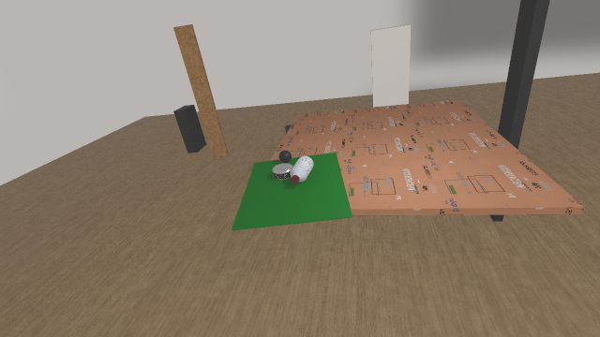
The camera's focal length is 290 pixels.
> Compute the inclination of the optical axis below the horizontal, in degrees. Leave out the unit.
26
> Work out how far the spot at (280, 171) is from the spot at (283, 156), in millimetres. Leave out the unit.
128
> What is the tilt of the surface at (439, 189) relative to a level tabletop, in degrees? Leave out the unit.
0
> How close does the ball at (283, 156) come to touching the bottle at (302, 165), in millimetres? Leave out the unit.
79
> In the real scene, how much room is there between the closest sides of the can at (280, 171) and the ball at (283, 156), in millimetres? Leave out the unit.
47
